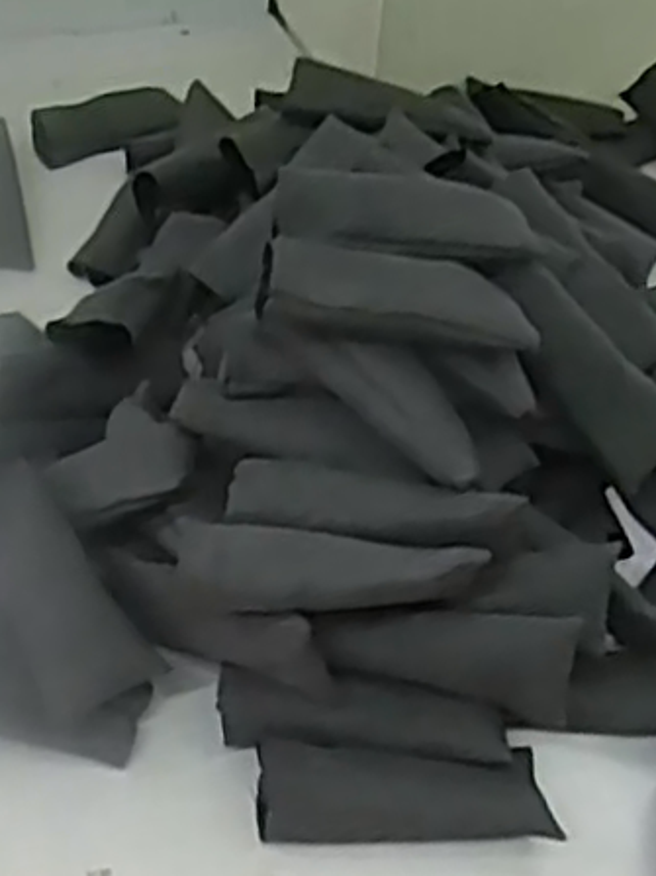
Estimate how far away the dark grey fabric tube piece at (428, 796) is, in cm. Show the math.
Endpoints: (257, 790), (540, 790)
Actual size ≈ 10.3 cm
Apparent size = 540 - 257 = 283 px
Focal length ≈ 1250 px
Distance from the camera = focal length * actual size / apparent size = 1250 * 10.3 / 283 = 45.5 cm
